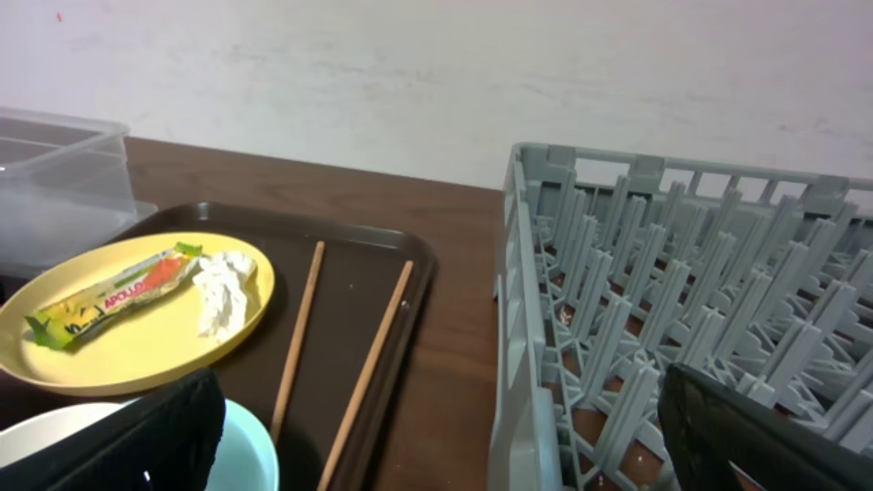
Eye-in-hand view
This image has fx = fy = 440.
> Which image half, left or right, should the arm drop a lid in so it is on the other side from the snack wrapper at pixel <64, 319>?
Right
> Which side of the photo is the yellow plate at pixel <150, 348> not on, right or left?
Right
